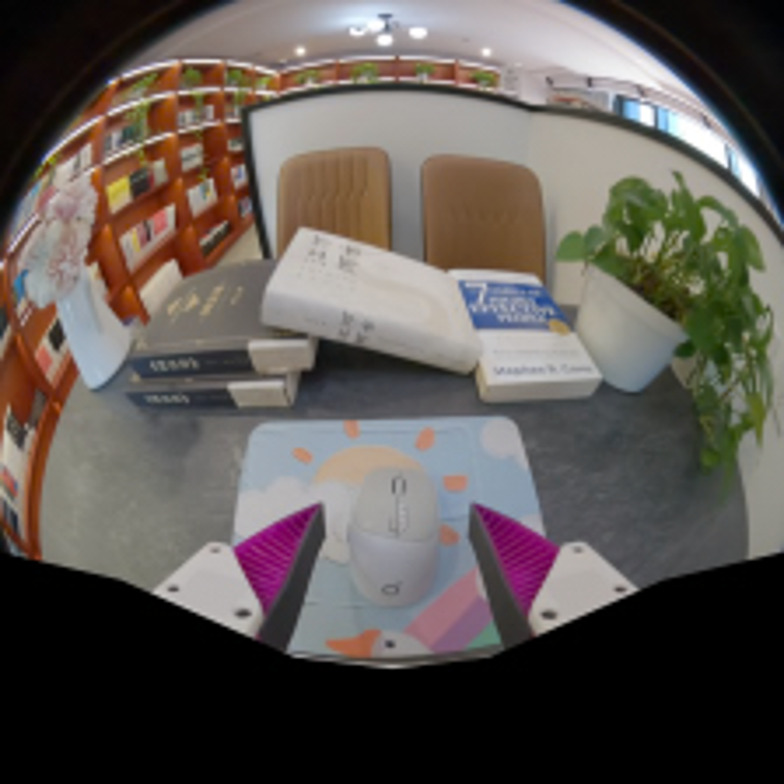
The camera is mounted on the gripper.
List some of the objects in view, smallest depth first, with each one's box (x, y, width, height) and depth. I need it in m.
white computer mouse: [346, 469, 95, 137], 0.187 m
colorful mouse pad: [234, 416, 308, 242], 0.255 m
white book: [262, 228, 218, 146], 0.261 m
dark gray book: [126, 371, 172, 39], 0.273 m
dark gray book: [130, 262, 188, 116], 0.274 m
white book: [448, 270, 154, 132], 0.301 m
brown leather chair: [424, 154, 122, 130], 0.769 m
brown leather chair: [276, 147, 116, 112], 0.906 m

